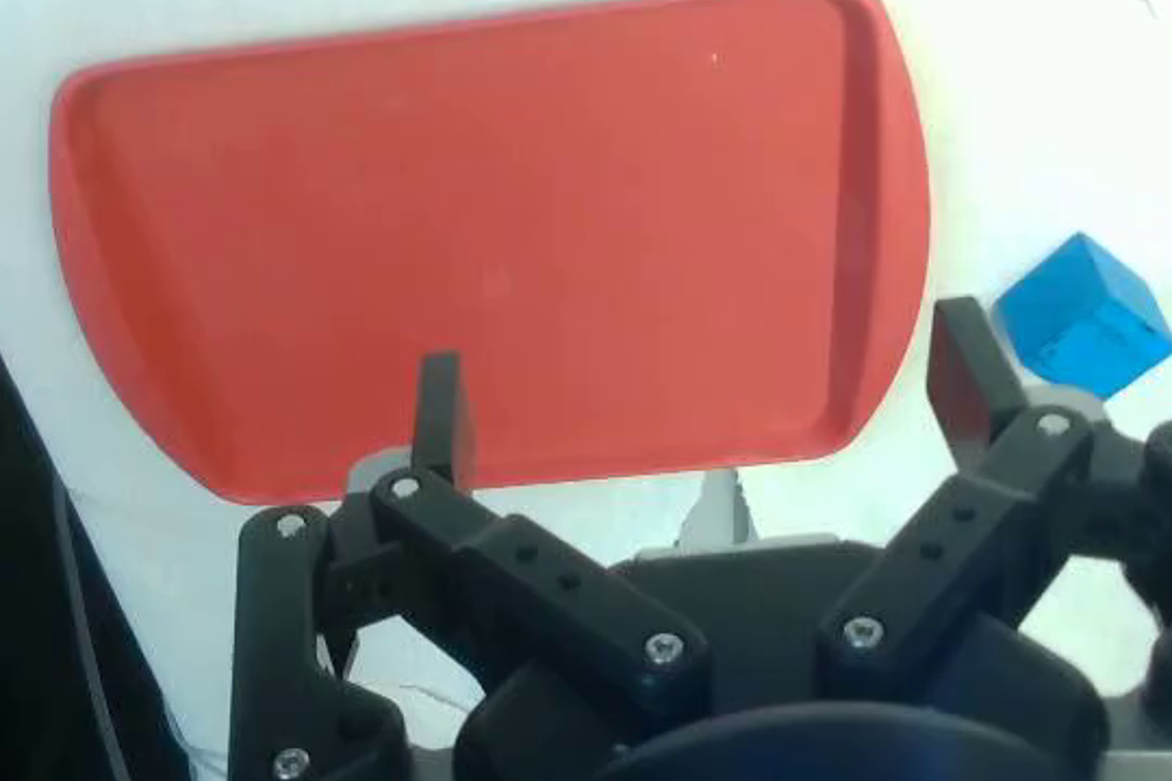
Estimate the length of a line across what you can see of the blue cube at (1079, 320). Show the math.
Physical size ≈ 6.9 cm
Opposite edges: (1036, 267), (1130, 382)
Size in the image = √((1130 - 1036)² + (382 - 267)²) = 149 px
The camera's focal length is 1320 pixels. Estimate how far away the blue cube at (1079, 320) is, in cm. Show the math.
Depth = focal length × physical size / size in the image = 1320 × 6.9 / 149 = 61.1 cm
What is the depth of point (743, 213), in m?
0.61
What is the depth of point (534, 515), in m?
0.76
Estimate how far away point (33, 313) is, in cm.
66.7
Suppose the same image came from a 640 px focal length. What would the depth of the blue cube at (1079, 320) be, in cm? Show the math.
Depth = focal length × physical size / size in the image = 640 × 6.9 / 149 = 29.6 cm
